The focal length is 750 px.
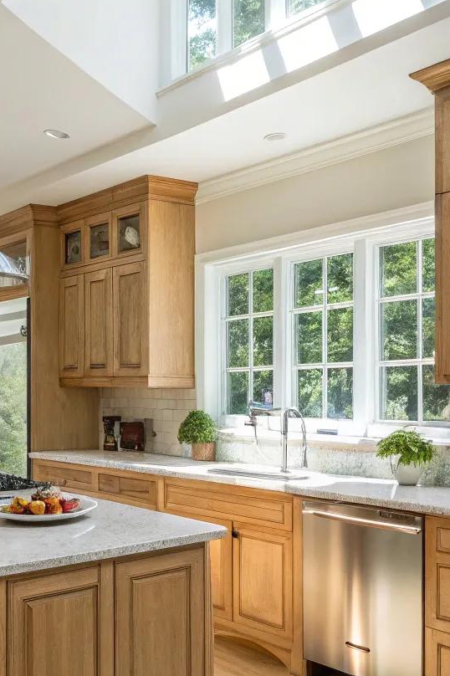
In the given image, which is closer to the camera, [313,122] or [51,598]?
[51,598]

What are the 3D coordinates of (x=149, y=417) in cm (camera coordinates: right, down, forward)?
(-55, 58, 536)

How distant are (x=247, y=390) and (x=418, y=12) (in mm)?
2415

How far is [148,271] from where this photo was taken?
4777 millimetres

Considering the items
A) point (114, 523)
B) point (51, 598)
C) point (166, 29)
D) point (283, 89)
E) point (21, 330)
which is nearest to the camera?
point (51, 598)

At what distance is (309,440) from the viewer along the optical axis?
416 centimetres

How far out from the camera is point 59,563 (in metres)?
1.95

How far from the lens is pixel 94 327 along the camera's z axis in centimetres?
522

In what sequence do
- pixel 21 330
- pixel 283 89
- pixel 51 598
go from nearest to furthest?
1. pixel 51 598
2. pixel 283 89
3. pixel 21 330

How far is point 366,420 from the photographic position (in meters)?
3.96

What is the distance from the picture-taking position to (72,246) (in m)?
5.52

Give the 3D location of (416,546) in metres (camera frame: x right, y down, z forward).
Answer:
(0.75, 0.83, 2.95)

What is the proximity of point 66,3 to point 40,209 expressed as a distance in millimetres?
2157

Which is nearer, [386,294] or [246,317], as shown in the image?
[386,294]

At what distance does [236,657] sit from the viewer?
370 cm

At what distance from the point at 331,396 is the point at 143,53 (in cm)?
210

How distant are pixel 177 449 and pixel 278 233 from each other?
1.61 meters

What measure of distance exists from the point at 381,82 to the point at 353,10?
32 centimetres

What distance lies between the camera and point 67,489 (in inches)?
198

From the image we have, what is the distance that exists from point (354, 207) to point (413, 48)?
3.60 feet

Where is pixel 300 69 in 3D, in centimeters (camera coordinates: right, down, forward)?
(31, -113, 333)

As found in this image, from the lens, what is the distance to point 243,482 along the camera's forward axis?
3692mm

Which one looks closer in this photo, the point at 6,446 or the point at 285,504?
the point at 285,504
